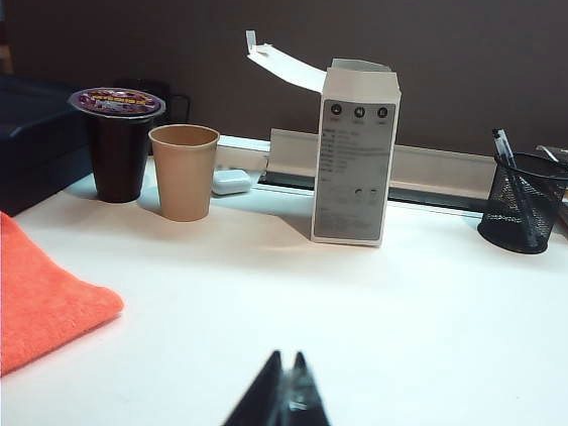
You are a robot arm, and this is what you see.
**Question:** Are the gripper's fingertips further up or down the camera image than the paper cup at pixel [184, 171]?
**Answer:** In the camera image, the gripper's fingertips appear further down.

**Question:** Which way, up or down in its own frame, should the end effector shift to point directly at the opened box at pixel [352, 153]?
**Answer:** It's down in the gripper's frame.

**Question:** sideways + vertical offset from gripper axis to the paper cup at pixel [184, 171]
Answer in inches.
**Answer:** You'd move 5.9 in left and 5.6 in down.

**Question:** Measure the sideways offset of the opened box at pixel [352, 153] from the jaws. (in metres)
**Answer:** Something like 0.027 m right.

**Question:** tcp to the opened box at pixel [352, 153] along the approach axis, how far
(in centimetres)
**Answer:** About 35.9 cm, forward only.

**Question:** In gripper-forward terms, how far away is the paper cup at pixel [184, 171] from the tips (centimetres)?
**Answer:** About 36.7 cm, forward only.

